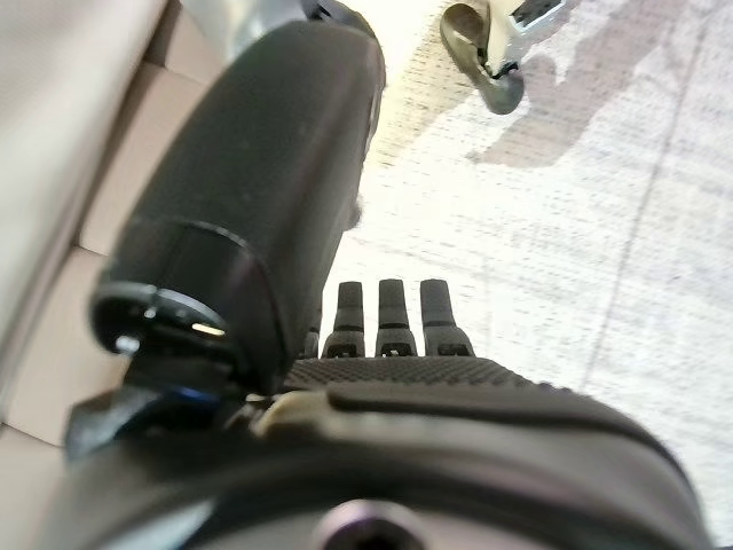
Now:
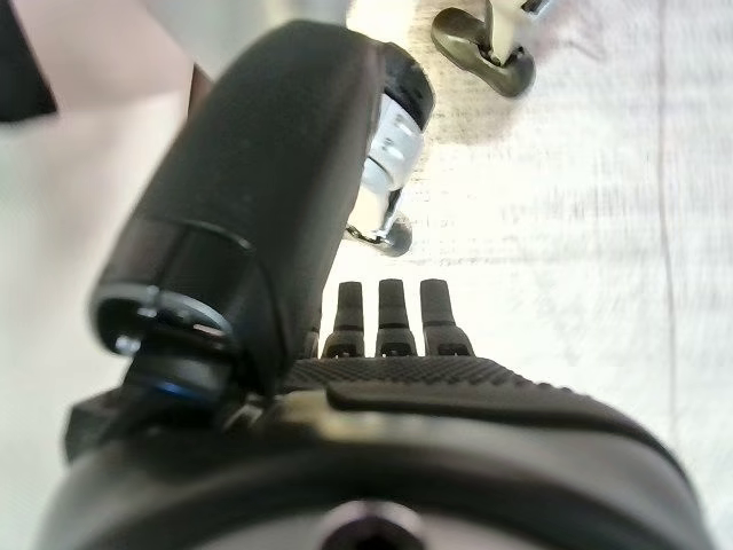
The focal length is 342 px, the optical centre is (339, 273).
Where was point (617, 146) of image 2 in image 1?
[571, 205]
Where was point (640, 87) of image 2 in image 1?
[617, 159]
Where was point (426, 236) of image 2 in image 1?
[372, 222]
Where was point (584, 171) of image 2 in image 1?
[532, 216]
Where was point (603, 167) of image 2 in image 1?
[549, 220]
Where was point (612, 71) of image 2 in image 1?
[599, 133]
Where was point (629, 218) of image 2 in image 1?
[551, 274]
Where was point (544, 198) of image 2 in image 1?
[487, 228]
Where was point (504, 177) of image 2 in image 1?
[461, 194]
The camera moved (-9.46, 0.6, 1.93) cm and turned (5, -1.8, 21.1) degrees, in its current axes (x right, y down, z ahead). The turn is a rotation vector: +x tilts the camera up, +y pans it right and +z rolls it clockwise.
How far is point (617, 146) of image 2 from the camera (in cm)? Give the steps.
Same point in image 1: (571, 205)
Lens distortion: small
Without the rotation = (571, 205) rotated by (-5, 1.8, -21.1) degrees = (546, 154)
Parallax in x = 546 - 617 = -71 px
Pixels from centre = 546 - 339 = 207 px
Depth = (focal length * move right - pixels from centre * move ahead) / parallax = (342 * (-9.46) - 207 * 1.93) / (-71) = (-3235.32 - 399.51) / (-71) = -3634.83 / (-71) = 51.2 cm
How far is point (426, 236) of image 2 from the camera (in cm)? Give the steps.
Same point in image 1: (372, 222)
Lens distortion: small
Without the rotation = (372, 222) rotated by (-5, 1.8, -21.1) degrees = (367, 241)
Parallax in x = 367 - 426 = -59 px
Pixels from centre = 367 - 339 = 28 px
Depth = (focal length * move right - pixels from centre * move ahead) / parallax = (342 * (-9.46) - 28 * 1.93) / (-59) = (-3235.32 - 54.04) / (-59) = -3289.36 / (-59) = 55.8 cm
